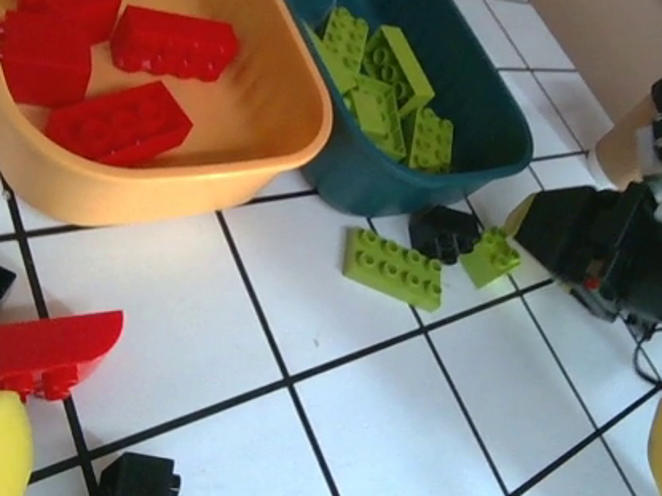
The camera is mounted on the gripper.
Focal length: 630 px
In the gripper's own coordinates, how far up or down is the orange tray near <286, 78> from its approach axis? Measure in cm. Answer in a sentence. The TCP, moving up or down in the gripper frame to center on the orange tray near <286, 78>, needs to go 3 centimetres down.
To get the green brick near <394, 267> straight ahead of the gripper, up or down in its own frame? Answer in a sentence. In the end effector's frame, pointing straight at the green brick near <394, 267> requires the gripper to move down.
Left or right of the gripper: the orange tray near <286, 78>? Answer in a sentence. To grasp the orange tray near <286, 78>, the jaws have to slide left.
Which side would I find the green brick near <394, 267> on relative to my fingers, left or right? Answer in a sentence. Horizontally, the green brick near <394, 267> is offset from the gripper to the right.
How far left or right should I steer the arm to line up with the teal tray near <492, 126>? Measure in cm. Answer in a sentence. To line the gripper up with the teal tray near <492, 126>, it needs to move 11 centimetres right.
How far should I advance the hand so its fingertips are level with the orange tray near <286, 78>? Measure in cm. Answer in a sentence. Projected onto the approach axis, the distance from the fingertips to the orange tray near <286, 78> comes to 27 centimetres.
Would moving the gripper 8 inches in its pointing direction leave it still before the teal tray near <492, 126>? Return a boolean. true
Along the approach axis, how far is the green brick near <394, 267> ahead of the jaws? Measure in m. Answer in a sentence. The along-axis distance from the fingertips to the green brick near <394, 267> works out to 0.24 metres.
